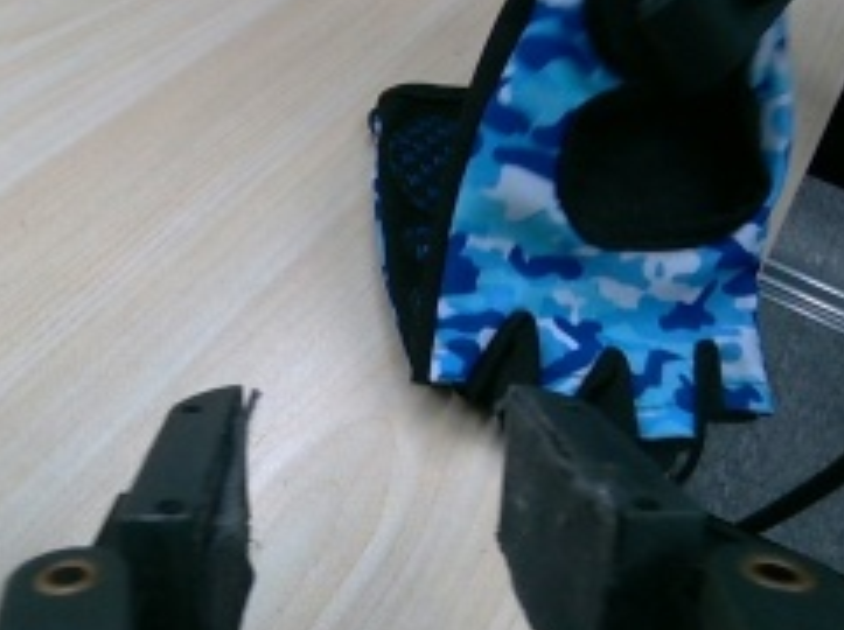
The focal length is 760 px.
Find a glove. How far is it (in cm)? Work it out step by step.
Position in the image: (579, 176)
Edge pixels: (379, 206), (772, 206)
Span in pixels = 772 - 379 = 393 px
Real span ≈ 9.4 cm
Depth = focal length × real span / span in pixels = 760 × 9.4 / 393 = 18.2 cm
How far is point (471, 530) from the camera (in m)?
0.168
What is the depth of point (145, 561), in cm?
7.3
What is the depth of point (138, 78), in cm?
25.1
